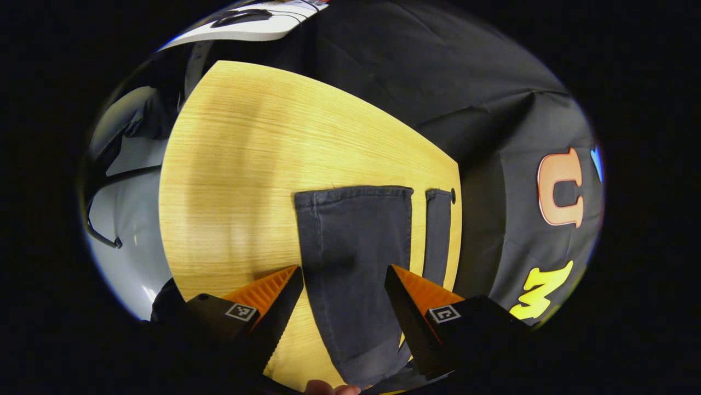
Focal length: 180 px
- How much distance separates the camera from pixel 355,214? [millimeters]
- About 192 millimeters.
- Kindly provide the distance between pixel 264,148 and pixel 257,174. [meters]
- About 0.026 meters.
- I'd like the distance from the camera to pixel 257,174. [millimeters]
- About 125 millimeters.
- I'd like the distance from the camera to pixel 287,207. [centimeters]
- About 14.2 centimeters.
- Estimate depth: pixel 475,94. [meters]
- About 0.440 meters.
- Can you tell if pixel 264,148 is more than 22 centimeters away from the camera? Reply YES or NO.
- NO.
